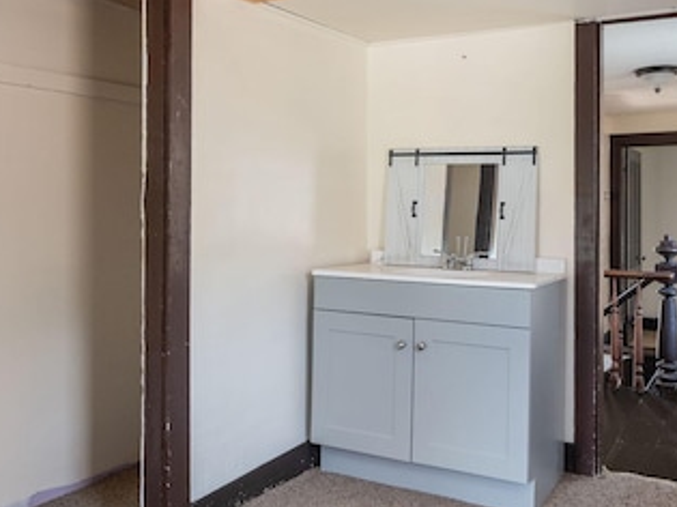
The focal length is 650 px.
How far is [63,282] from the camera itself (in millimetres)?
3008

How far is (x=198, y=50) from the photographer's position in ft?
8.30

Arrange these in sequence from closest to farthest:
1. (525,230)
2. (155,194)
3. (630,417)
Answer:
(155,194) < (525,230) < (630,417)

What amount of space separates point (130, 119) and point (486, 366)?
196cm

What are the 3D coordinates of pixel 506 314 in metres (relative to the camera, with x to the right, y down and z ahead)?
(0.67, 0.24, 2.53)

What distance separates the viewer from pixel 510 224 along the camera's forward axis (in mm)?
2939

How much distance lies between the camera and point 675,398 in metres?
3.91

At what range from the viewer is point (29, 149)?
2.85m

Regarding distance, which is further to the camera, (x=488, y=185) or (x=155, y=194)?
(x=488, y=185)

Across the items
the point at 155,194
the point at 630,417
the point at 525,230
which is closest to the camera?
the point at 155,194

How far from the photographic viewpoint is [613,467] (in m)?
2.94

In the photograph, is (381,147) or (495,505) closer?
(495,505)

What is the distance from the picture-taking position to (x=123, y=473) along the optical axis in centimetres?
325

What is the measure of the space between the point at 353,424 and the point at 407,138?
1390 mm

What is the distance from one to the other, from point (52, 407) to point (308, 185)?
4.50ft

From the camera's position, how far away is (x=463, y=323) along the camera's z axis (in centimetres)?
264

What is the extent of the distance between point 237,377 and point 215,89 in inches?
44.7

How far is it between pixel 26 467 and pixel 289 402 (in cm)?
102

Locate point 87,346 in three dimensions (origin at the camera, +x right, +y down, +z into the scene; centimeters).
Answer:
(-104, 39, 311)

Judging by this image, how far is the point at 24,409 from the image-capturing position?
114 inches

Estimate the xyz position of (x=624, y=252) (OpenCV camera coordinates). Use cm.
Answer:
(264, 0, 565)

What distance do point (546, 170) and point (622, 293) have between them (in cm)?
202

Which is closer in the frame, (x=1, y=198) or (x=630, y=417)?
(x=1, y=198)
